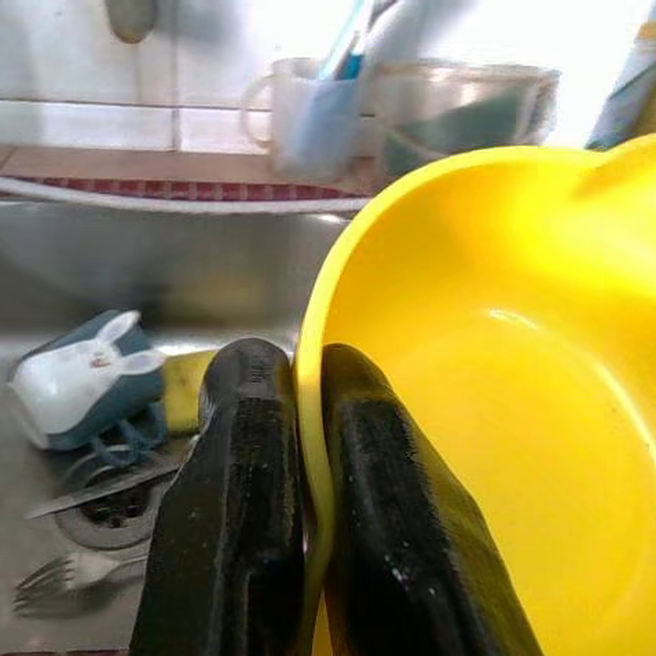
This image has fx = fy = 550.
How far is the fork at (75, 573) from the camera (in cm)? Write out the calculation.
Real size ≈ 2.5 cm
Edges: (66, 555), (83, 589)
Size in pixels = sqrt((83 - 66)^2 + (589 - 555)^2) = 38 px
Depth = focal length * real size / size in pixels = 550 * 2.5 / 38 = 36.2 cm
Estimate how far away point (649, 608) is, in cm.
12.6
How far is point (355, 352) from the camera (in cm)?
9.0
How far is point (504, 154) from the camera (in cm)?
10.5
